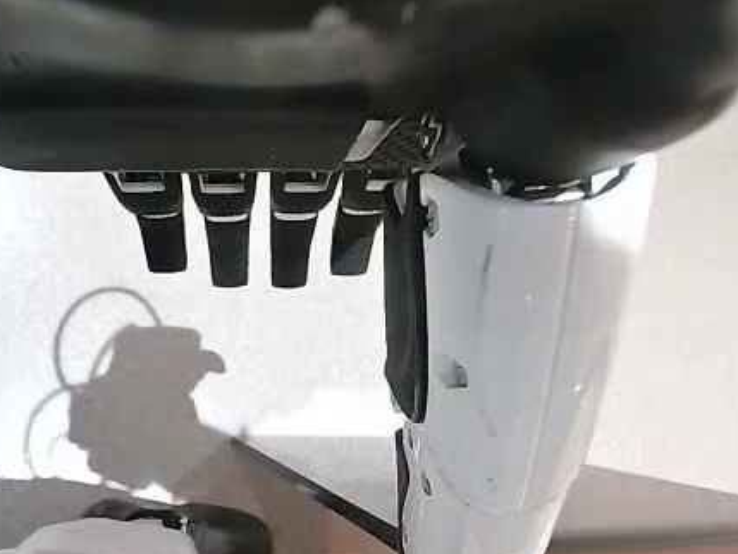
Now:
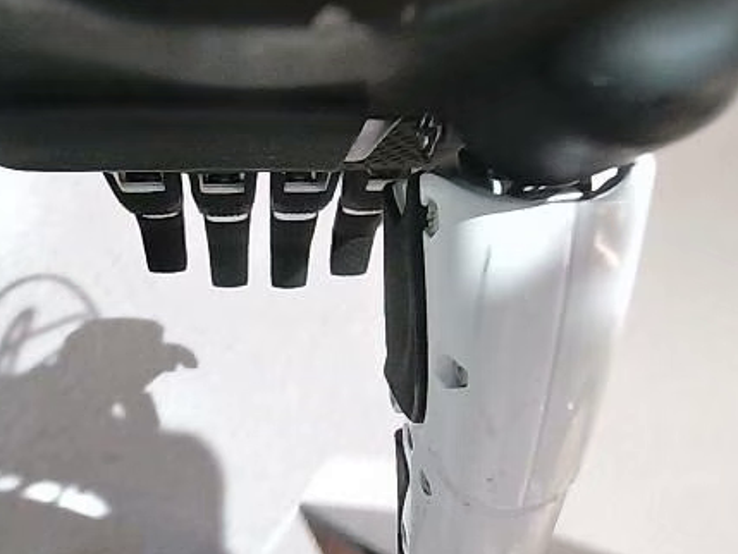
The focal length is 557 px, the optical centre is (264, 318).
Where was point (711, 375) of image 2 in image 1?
[652, 269]
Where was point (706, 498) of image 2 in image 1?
[648, 388]
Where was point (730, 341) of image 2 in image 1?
[672, 233]
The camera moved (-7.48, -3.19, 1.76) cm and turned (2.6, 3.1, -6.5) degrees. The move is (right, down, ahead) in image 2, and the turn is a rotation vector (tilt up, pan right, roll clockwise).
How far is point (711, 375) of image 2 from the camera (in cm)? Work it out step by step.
Same point in image 1: (652, 269)
Lens distortion: small
Without the rotation = (652, 269) rotated by (-2.6, -3.1, 6.5) degrees = (610, 337)
Disparity in x = 610 − 711 = -101 px
Pixels from centre = 610 − 264 = 346 px
Depth = (focal length × move right − pixels from centre × move ahead) ÷ disparity = (557 × (-7.48) − 346 × 1.76) ÷ (-101) = (-4166.36 − 608.96) ÷ (-101) = -4775.32 ÷ (-101) = 47.3 cm
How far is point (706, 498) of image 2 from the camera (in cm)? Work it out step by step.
Same point in image 1: (648, 388)
Lens distortion: small
Without the rotation = (648, 388) rotated by (-2.6, -3.1, 6.5) degrees = (597, 451)
Disparity in x = 597 − 706 = -109 px
Pixels from centre = 597 − 264 = 333 px
Depth = (focal length × move right − pixels from centre × move ahead) ÷ disparity = (557 × (-7.48) − 333 × 1.76) ÷ (-109) = (-4166.36 − 586.08) ÷ (-109) = -4752.44 ÷ (-109) = 43.6 cm
